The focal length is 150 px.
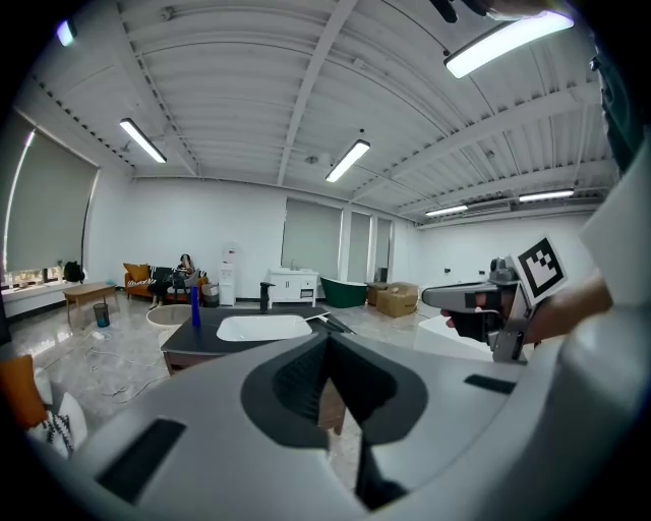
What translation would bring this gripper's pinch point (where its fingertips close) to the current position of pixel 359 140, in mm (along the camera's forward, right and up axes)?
(1415, 382, 1468)

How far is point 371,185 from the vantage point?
116.99 inches

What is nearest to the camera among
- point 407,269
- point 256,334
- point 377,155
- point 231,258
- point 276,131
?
point 256,334

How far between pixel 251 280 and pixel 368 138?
330.8 cm

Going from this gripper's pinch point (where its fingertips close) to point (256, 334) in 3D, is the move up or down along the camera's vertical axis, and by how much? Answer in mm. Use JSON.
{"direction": "down", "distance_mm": 334}

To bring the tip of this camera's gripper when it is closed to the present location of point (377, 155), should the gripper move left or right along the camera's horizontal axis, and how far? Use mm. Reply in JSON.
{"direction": "right", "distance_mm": 816}

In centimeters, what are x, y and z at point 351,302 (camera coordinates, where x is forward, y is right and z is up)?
(334.9, 55.8, -95.7)

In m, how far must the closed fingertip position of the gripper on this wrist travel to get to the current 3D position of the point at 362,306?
3.559

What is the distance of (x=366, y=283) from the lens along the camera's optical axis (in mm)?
3892

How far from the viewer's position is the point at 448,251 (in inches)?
162.86

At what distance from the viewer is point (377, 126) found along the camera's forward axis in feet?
4.985

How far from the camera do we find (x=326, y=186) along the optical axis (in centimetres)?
343.2

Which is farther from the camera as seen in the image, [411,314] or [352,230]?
[352,230]

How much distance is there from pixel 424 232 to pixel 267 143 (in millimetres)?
5422

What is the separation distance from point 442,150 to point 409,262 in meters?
3.983

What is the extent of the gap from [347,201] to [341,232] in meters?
0.865

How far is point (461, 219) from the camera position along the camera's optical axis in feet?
11.558

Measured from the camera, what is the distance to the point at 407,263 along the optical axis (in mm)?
4863

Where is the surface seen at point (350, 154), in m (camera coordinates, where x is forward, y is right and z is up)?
(1.758, 0.311, 1.389)

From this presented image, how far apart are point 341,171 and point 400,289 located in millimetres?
2625

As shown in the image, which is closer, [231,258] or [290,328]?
[290,328]

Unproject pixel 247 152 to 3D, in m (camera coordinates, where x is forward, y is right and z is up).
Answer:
(2.099, -1.329, 1.825)

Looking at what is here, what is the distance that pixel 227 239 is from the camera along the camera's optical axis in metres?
2.842

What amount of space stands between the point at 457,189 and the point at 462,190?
0.123m

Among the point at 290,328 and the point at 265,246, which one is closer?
the point at 290,328

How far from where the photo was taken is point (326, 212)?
3.797 metres

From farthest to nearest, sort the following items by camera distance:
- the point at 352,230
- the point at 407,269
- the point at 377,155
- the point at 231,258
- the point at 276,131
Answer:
the point at 407,269
the point at 352,230
the point at 231,258
the point at 377,155
the point at 276,131
